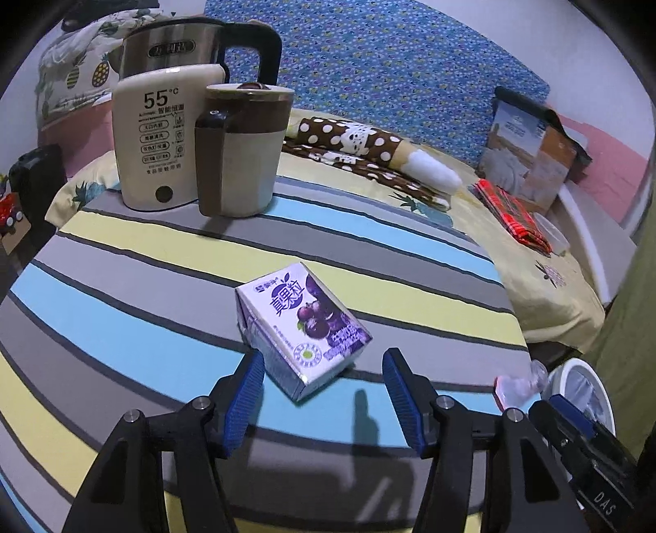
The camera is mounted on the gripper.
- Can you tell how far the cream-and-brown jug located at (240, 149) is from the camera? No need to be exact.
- Approximately 7 in.
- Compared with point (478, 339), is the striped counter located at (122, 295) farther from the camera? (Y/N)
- N
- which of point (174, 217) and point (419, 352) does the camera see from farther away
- Probably point (174, 217).
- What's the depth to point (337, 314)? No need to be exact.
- Depth: 6 in.
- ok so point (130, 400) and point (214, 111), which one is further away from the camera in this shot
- The farther one is point (214, 111).
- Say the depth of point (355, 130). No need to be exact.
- Roughly 22 in from the viewpoint.
